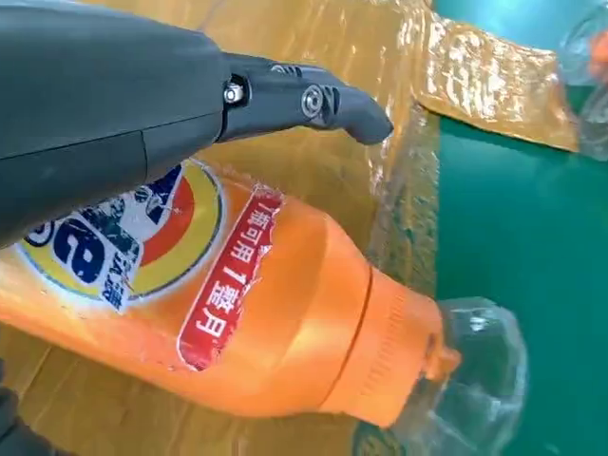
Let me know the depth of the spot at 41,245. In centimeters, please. Its depth is about 10.6 centimeters.
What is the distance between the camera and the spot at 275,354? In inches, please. The depth is 4.1 inches.
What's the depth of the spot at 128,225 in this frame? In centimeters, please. Roughly 10.9 centimeters from the viewpoint.
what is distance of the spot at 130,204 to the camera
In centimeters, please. The depth is 11.0 centimeters.
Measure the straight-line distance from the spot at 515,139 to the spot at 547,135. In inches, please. They're about 0.8 inches apart.
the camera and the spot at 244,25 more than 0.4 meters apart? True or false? False.
